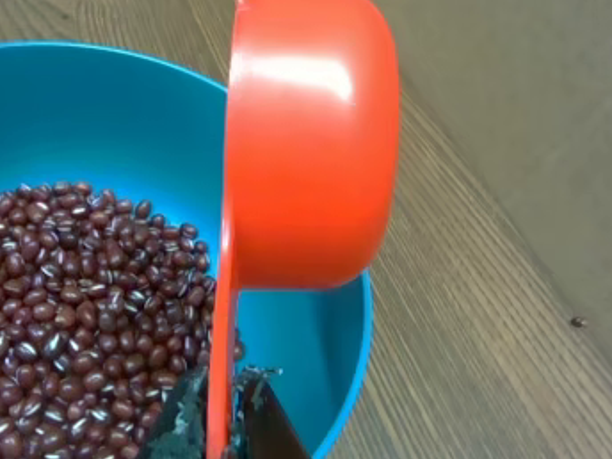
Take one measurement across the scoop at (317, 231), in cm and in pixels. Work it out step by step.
Physical span: about 2.9 cm
Edges: (220, 225), (382, 236)
Apparent span = sqrt((382 - 220)^2 + (236 - 225)^2) = 162 px
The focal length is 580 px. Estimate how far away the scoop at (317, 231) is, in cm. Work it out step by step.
Distance from the camera = focal length * physical span / apparent span = 580 * 2.9 / 162 = 10.4 cm
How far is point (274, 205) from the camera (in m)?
0.10
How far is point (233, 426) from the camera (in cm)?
7.8
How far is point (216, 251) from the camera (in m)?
0.23
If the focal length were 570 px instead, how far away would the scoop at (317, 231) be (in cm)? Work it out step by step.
Distance from the camera = focal length * physical span / apparent span = 570 * 2.9 / 162 = 10.2 cm
